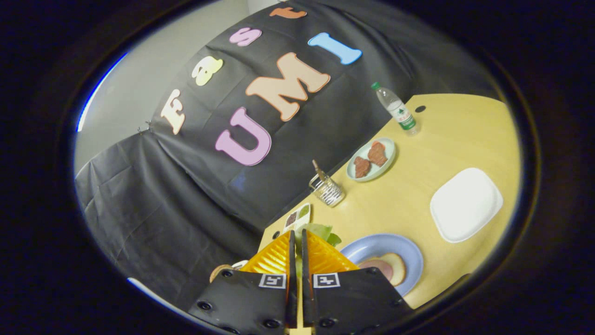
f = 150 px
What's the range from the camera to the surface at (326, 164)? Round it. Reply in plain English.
The range from the camera to the surface at (326, 164) is 83 cm.
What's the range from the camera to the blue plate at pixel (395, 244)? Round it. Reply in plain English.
The range from the camera to the blue plate at pixel (395, 244) is 20 cm.
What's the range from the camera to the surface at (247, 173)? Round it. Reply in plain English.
The range from the camera to the surface at (247, 173) is 84 cm.
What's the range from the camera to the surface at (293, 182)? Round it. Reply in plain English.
The range from the camera to the surface at (293, 182) is 86 cm.
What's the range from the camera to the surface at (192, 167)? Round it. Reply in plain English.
The range from the camera to the surface at (192, 167) is 81 cm.
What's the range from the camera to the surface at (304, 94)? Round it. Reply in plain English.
The range from the camera to the surface at (304, 94) is 69 cm.
